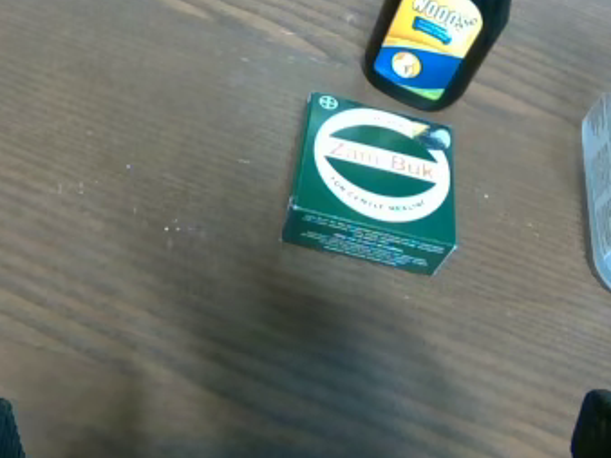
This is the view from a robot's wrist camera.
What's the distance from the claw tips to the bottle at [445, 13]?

20.7cm away.

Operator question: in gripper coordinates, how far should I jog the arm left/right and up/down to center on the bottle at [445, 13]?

It's 6.9cm right and 4.0cm up in the gripper's frame.

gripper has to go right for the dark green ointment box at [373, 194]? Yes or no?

Yes

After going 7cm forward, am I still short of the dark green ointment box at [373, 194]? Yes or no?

Yes

